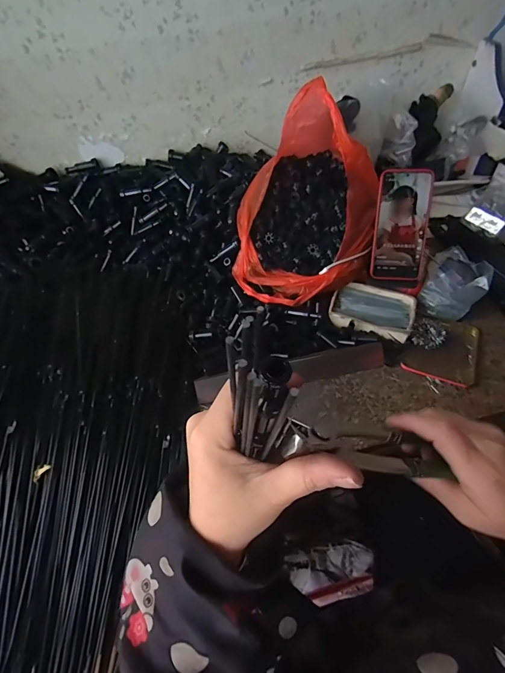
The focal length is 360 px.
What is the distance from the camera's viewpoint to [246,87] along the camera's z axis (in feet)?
2.310

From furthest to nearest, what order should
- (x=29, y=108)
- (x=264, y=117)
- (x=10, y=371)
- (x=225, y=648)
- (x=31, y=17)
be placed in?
(x=264, y=117) → (x=29, y=108) → (x=31, y=17) → (x=10, y=371) → (x=225, y=648)

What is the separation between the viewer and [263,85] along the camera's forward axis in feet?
2.322

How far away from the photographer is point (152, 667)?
0.225 metres

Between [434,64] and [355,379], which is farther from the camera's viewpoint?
[434,64]

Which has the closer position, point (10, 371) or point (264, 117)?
point (10, 371)

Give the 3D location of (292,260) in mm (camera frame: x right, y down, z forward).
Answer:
(65, -124, 580)

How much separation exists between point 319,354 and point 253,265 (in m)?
0.178

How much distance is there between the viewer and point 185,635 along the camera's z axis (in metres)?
0.215

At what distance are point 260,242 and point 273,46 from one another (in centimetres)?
39.6

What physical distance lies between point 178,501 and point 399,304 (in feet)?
1.621

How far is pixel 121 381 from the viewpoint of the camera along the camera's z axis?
506 millimetres

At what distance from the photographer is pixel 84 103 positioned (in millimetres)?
666

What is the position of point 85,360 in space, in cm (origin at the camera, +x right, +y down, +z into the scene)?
(-24.5, 3.6, 52.2)

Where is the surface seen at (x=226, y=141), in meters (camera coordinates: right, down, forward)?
(-0.057, -0.426, 0.775)

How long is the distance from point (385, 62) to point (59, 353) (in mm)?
835

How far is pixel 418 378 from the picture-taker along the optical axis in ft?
1.738

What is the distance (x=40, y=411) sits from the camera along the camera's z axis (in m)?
0.477

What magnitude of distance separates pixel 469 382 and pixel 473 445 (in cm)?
31.6

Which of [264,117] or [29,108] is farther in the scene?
[264,117]

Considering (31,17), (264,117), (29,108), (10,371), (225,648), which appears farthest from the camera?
(264,117)

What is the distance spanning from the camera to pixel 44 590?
14.68 inches

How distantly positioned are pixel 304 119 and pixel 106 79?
0.378 m
